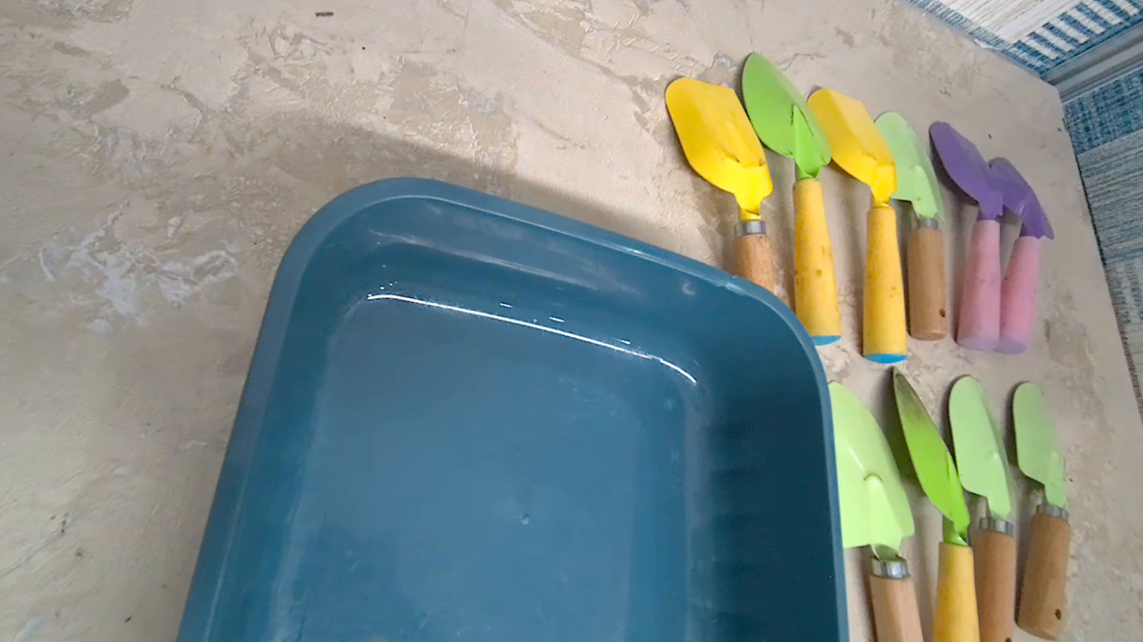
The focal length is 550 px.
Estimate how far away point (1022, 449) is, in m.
0.42
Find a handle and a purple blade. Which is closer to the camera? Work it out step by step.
Handle: at (813, 238), depth ≈ 34.7 cm
Purple blade: at (961, 159), depth ≈ 46.5 cm
Depths: 34.7 < 46.5
Closer to the camera: handle
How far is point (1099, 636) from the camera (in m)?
0.43
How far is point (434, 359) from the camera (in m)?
0.25
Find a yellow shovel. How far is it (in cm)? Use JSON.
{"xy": [719, 141], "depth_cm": 32.7}
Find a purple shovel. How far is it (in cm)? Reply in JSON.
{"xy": [1021, 286], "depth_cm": 45.6}
